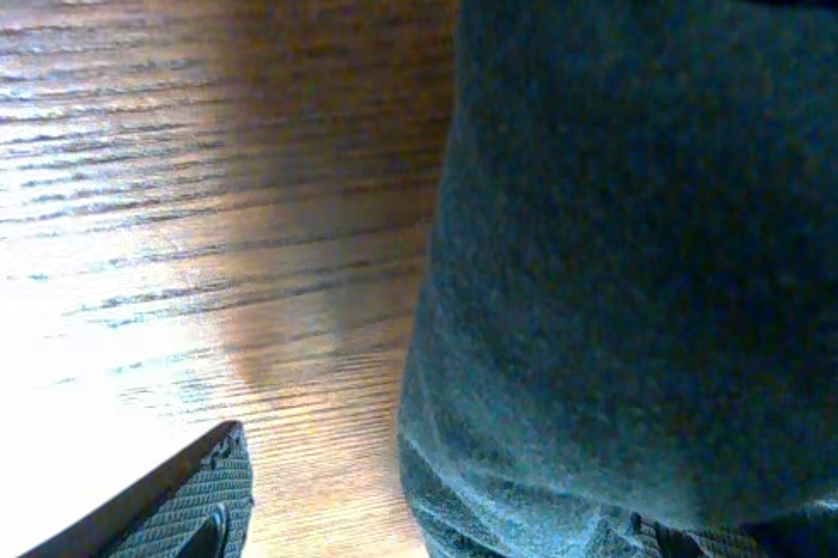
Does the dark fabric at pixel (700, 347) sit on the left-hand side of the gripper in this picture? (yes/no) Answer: No.
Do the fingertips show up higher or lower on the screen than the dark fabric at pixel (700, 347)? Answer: Lower.
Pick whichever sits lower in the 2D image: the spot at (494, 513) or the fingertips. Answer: The spot at (494, 513).
